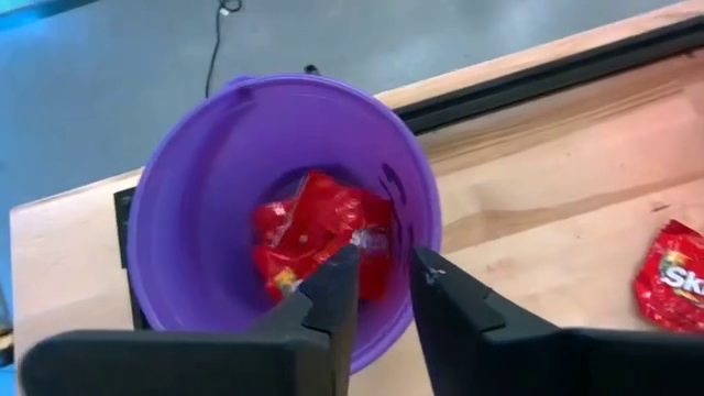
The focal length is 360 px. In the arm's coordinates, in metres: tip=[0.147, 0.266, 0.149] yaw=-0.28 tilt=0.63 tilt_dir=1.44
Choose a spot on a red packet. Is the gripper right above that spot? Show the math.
Red packet: pixel (668, 285)
Going straight down, the gripper lands at: (392, 286)
Error right in the image ≈ 0.185 m
Error up in the image ≈ -0.001 m
Image right, in the arm's axes = (cos(yaw), sin(yaw)) = (cos(-0.28), sin(-0.28)) = (0.961, -0.276)
Image up, in the arm's axes = (-sin(yaw), cos(yaw)) = (0.276, 0.961)
Move = error right * image right + error up * image up = 0.185 * (0.961, -0.276) + (-0.001) * (0.276, 0.961) = (0.178, -0.052) m
Goal = tip + move = (0.147, 0.266) + (0.178, -0.052) = (0.325, 0.214) m
Length of the move = sqrt(0.178^2 + (-0.052)^2) = 0.185 m
Lined up (within 0.02 m)? 0.185 >= 0.02, so no
